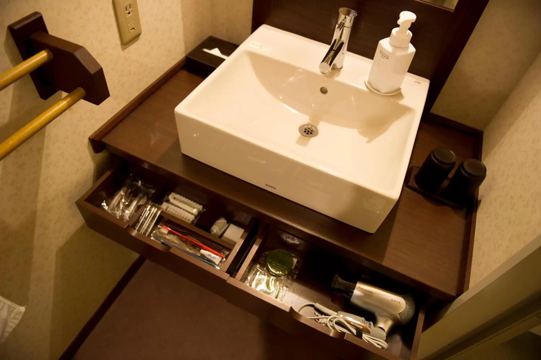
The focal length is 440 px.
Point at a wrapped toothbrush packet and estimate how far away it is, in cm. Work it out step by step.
Location: (190, 243)
Endpoints: (156, 228), (225, 259)
Span in pixels = sqrt((225 - 156)^2 + (259 - 228)^2) = 76 px
True span: about 17.7 cm
Distance = focal length * true span / span in pixels = 440 * 17.7 / 76 = 102.5 cm
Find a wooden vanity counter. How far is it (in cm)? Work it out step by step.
Location: (390, 249)
Endpoints: (104, 125), (472, 247)
Span in pixels = sqrt((472 - 104)^2 + (247 - 125)^2) = 388 px
True span: about 82.9 cm
Distance = focal length * true span / span in pixels = 440 * 82.9 / 388 = 94.0 cm
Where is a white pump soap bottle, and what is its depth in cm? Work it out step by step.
Location: (393, 58)
Endpoints: (380, 91), (409, 11)
Span in pixels = sqrt((409 - 380)^2 + (91 - 11)^2) = 85 px
True span: about 18.1 cm
Distance = focal length * true span / span in pixels = 440 * 18.1 / 85 = 93.7 cm
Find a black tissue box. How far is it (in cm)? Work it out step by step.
Location: (207, 59)
Endpoints: (186, 69), (230, 42)
Span in pixels = sqrt((230 - 186)^2 + (69 - 42)^2) = 52 px
True span: about 13.7 cm
Distance = focal length * true span / span in pixels = 440 * 13.7 / 52 = 115.9 cm
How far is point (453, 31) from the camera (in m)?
0.974
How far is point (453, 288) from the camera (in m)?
0.860
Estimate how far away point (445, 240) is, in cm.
92.1
